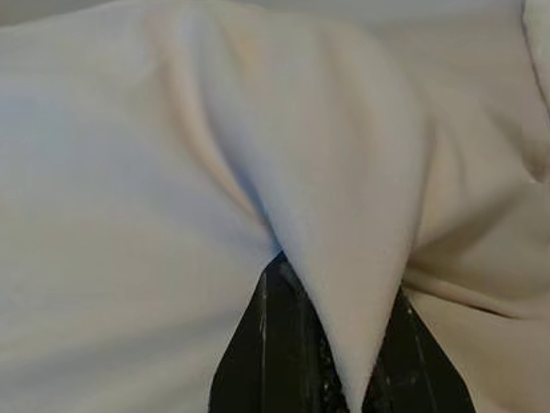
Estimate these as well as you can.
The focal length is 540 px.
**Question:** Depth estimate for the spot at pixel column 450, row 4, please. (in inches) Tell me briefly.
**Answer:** The spot at pixel column 450, row 4 has a depth from the camera of 33.4 in.

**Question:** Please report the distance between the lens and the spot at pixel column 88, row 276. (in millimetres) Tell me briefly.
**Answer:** The depth of the spot at pixel column 88, row 276 is 103 mm.

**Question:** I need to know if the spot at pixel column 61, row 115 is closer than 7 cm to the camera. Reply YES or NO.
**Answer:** NO

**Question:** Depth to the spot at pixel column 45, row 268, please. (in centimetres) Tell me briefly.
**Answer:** The z-distance from the camera to the spot at pixel column 45, row 268 is 10.4 cm.

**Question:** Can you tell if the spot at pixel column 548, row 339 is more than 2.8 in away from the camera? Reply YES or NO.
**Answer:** YES

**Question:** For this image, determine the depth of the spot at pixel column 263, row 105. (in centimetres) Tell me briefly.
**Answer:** The spot at pixel column 263, row 105 lies at roughly 11.3 cm from the camera.

